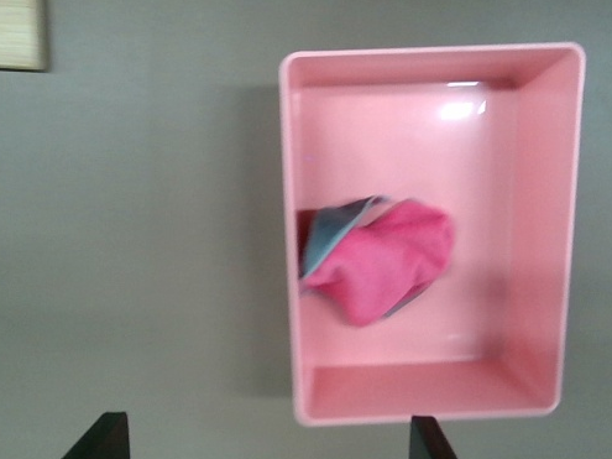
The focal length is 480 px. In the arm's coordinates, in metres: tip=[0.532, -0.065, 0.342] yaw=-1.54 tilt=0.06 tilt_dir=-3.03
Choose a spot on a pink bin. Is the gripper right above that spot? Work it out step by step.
Pink bin: at (469, 129)
Spot straight below the gripper: (289, 269)
Offset right in the image ~ 0.183 m
Offset up in the image ~ 0.123 m
Image right, in the arm's axes = (cos(yaw), sin(yaw)) = (cos(-1.54), sin(-1.54)) = (0.031, -1.000)
Image up, in the arm's axes = (-sin(yaw), cos(yaw)) = (1.000, 0.031)
Move = offset right * image right + offset up * image up = 0.183 * (0.031, -1.000) + 0.123 * (1.000, 0.031) = (0.129, -0.179) m
Goal = tip + move = (0.532, -0.065) + (0.129, -0.179) = (0.661, -0.244) m
Distance to move = sqrt(0.129**2 + (-0.179)**2) = 0.221 m
Lined up (within 0.02 m)? 0.221 >= 0.02, so no
